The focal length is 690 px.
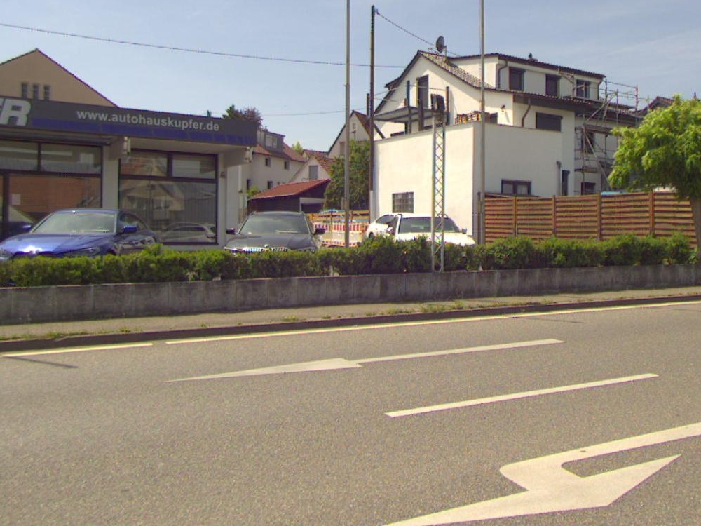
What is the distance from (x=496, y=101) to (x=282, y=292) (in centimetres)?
2316

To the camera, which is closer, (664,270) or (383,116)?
(664,270)

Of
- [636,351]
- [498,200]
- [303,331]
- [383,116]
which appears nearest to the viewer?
[636,351]

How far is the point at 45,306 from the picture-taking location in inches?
364

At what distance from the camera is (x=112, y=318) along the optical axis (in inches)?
358

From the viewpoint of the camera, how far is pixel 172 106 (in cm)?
1985

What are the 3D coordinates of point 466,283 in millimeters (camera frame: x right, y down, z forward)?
(2113, 358, 12547)

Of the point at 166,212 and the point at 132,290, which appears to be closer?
the point at 132,290

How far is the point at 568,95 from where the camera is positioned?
3146 cm

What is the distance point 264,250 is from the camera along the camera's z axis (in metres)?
10.9

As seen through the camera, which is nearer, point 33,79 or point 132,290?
point 132,290

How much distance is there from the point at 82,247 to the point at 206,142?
10.7m

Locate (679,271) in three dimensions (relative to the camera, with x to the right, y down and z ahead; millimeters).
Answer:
(7336, 183, 15284)

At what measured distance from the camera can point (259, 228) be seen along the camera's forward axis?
1325cm

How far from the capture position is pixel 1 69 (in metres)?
48.6

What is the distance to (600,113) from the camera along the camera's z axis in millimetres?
35300

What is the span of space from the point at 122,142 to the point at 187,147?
3.36 meters

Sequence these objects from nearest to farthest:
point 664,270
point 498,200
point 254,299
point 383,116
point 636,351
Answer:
1. point 636,351
2. point 254,299
3. point 664,270
4. point 498,200
5. point 383,116

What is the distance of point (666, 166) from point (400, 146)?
14.9 m

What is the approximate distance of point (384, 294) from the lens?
462 inches

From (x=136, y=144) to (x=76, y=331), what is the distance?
14577 millimetres

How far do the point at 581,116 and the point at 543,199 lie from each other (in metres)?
14.8

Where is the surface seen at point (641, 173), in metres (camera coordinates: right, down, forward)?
(7.28, -2.15, 17.03)
